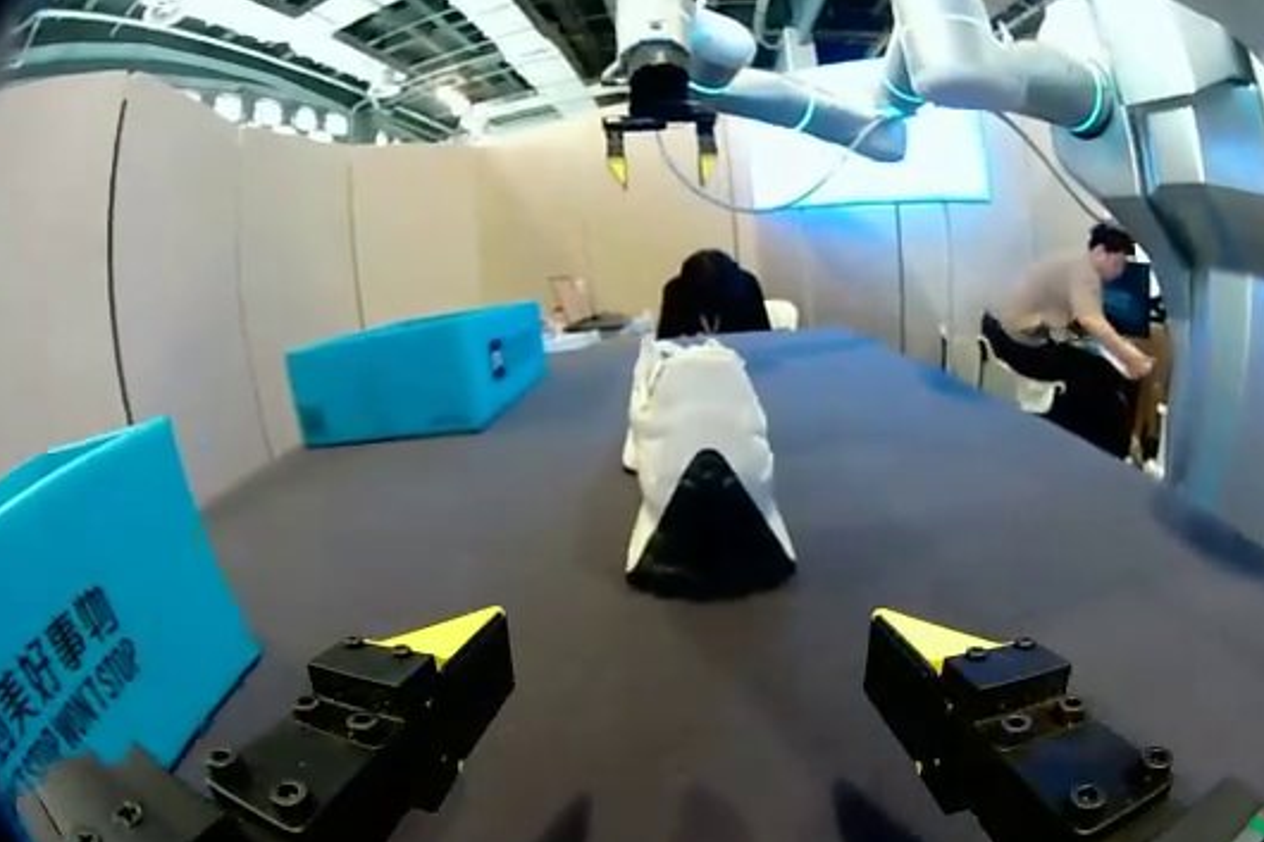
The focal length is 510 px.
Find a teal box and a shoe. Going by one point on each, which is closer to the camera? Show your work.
Teal box: at (440, 373), depth ≈ 55.1 cm
Shoe: at (709, 540), depth ≈ 24.1 cm
Comparison: 24.1 < 55.1
Closer to the camera: shoe
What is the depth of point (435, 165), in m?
2.26
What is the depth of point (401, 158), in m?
2.10
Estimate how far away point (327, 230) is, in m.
1.82
